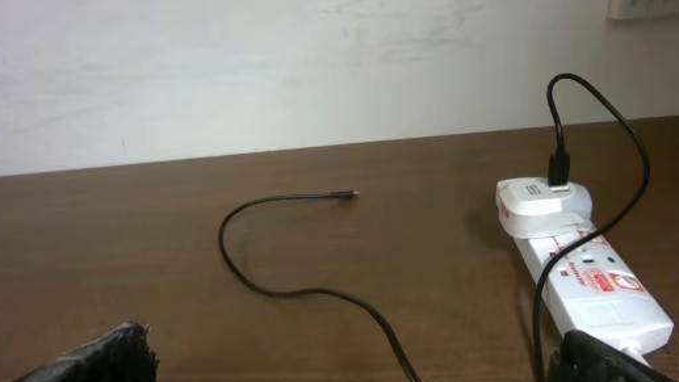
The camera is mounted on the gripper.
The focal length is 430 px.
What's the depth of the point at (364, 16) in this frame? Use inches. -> 21
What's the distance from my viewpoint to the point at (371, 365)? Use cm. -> 29
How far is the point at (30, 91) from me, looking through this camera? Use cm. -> 61
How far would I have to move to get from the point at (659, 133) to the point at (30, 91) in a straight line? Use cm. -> 86
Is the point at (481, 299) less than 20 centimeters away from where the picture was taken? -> No.
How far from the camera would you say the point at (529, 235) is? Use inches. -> 13
